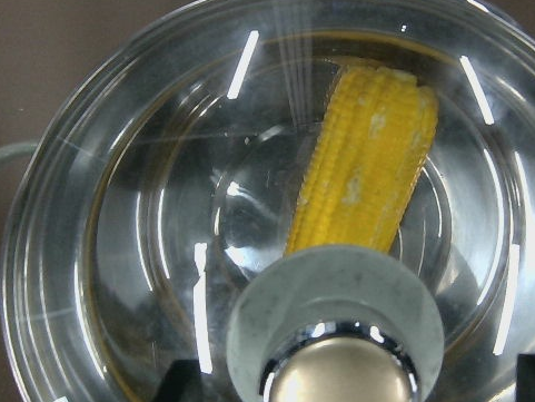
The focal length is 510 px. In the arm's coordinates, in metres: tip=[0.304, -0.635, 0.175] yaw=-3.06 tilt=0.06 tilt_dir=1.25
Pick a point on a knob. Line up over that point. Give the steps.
Knob: pixel (337, 388)
Spot straight below the gripper: (356, 370)
Offset right in the image ≈ -0.005 m
Offset up in the image ≈ 0.006 m (measured in the arm's xy plane; from this camera angle, the point appears below the landing spot)
Image right, in the arm's axes = (cos(yaw), sin(yaw)) = (cos(-3.06), sin(-3.06)) = (-0.997, -0.082)
Image up, in the arm's axes = (-sin(yaw), cos(yaw)) = (0.082, -0.997)
Move = offset right · image right + offset up · image up = -0.005 · (-0.997, -0.082) + 0.006 · (0.082, -0.997) = (0.005, -0.006) m
Goal = tip + move = (0.304, -0.635) + (0.005, -0.006) = (0.309, -0.641) m
Length of the move = √(0.005² + (-0.006)²) = 0.008 m
Already lined up (within 0.02 m)? 0.008 < 0.02, so yes
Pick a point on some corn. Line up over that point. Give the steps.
Corn: pixel (364, 169)
Spot straight below the gripper: (356, 370)
Offset right in the image ≈ 0.007 m
Offset up in the image ≈ 0.053 m
Image right, in the arm's axes = (cos(yaw), sin(yaw)) = (cos(-3.06), sin(-3.06)) = (-0.997, -0.082)
Image up, in the arm's axes = (-sin(yaw), cos(yaw)) = (0.082, -0.997)
Move = offset right · image right + offset up · image up = 0.007 · (-0.997, -0.082) + 0.053 · (0.082, -0.997) = (-0.003, -0.053) m
Goal = tip + move = (0.304, -0.635) + (-0.003, -0.053) = (0.301, -0.688) m
Length of the move = √((-0.003)² + (-0.053)²) = 0.053 m
Already lined up (within 0.02 m)? 0.053 ≥ 0.02, so no
